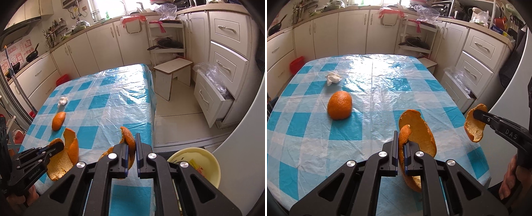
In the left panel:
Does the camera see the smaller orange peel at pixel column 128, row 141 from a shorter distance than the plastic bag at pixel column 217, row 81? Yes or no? yes
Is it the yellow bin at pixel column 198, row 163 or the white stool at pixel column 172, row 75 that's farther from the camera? white stool
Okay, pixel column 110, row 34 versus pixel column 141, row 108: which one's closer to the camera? pixel column 141, row 108
